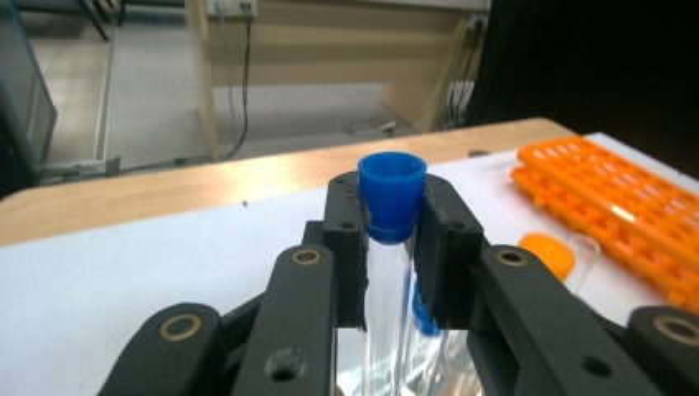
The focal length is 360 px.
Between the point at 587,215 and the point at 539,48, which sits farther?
the point at 539,48

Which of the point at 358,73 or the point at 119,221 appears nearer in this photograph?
the point at 119,221

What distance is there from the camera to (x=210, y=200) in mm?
360

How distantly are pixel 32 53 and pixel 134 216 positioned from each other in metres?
1.664

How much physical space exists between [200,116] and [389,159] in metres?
1.974

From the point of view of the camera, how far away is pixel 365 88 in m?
2.530

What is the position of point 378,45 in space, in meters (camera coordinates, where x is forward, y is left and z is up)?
(1.597, -0.129, 0.683)

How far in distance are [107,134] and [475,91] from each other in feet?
5.485

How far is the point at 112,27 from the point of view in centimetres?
301.8

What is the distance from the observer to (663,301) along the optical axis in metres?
0.306

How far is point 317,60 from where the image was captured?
4.994 ft

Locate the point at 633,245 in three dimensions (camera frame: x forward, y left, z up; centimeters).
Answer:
(33.0, -26.4, -4.4)

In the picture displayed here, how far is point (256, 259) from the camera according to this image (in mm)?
280

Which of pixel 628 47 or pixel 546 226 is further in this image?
pixel 628 47

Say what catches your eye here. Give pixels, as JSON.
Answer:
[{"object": "clear blue-capped tube", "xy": [391, 216]}]

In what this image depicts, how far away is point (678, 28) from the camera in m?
0.921

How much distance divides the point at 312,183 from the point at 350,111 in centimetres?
186.0

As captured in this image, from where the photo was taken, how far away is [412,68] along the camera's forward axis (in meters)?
1.752
